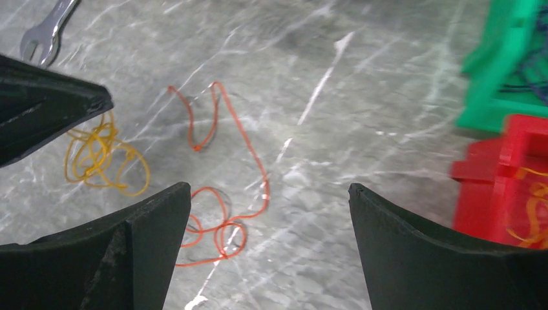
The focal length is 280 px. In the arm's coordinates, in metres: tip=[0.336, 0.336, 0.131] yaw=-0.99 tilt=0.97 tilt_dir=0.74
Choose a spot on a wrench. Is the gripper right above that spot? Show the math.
Wrench: pixel (42, 35)
Spot straight below the gripper: (303, 183)
Offset right in the picture ≈ -0.310 m
Offset up in the picture ≈ 0.176 m
Picture right, in the arm's axes = (cos(yaw), sin(yaw)) = (cos(-0.99), sin(-0.99)) = (0.549, -0.836)
Picture up, in the arm's axes = (-sin(yaw), cos(yaw)) = (0.836, 0.549)
Move = offset right × picture right + offset up × picture up = -0.310 × (0.549, -0.836) + 0.176 × (0.836, 0.549) = (-0.023, 0.356) m
Target = tip + move = (0.336, 0.336) + (-0.023, 0.356) = (0.313, 0.692) m
Length of the move = √((-0.023)² + 0.356²) = 0.357 m
Lined up (within 0.02 m)? 0.357 ≥ 0.02, so no
